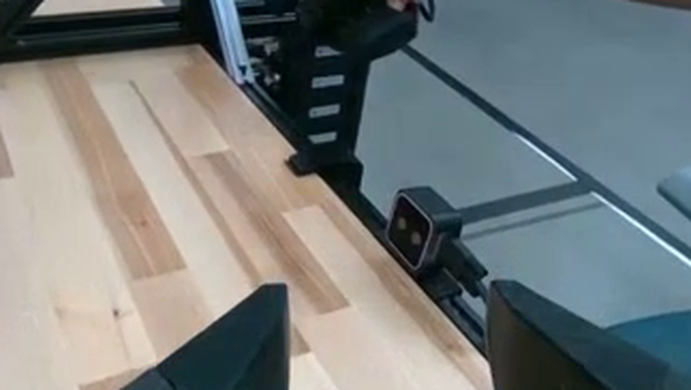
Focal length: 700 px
Operator: Does the spot at pixel (313, 256) or the spot at pixel (670, 93) sit farther from the camera?
Robot: The spot at pixel (670, 93)
Operator: checking depth order, the spot at pixel (621, 198) or the spot at pixel (39, 305) nearer the camera?
Robot: The spot at pixel (39, 305)
Operator: In this picture, how far from the camera is the spot at pixel (501, 204)? I need it in cm. Roughly is fine. Spell it out.
Robot: Two hundred sixteen centimetres
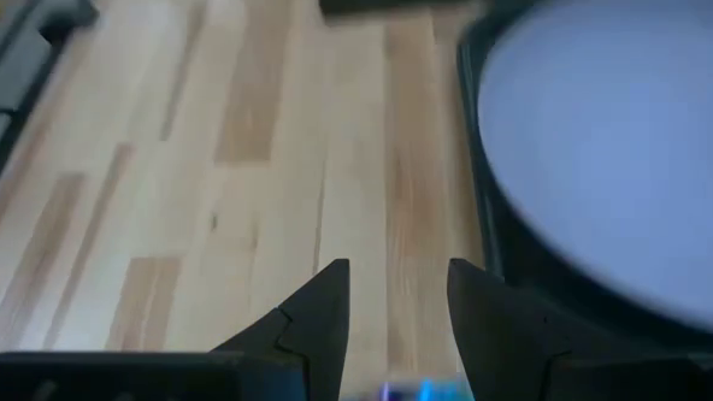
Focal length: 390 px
Operator: Does the spot at pixel (699, 304) or the spot at pixel (314, 234) sit farther from the camera?
Robot: The spot at pixel (314, 234)
Operator: checking depth order, the spot at pixel (242, 205) or the spot at pixel (578, 245) nearer the camera?
Robot: The spot at pixel (578, 245)
Operator: In this picture, how far from the camera is the spot at pixel (644, 334)? I need it in cm. Roughly is fine. Spell it out.
Robot: Twenty centimetres
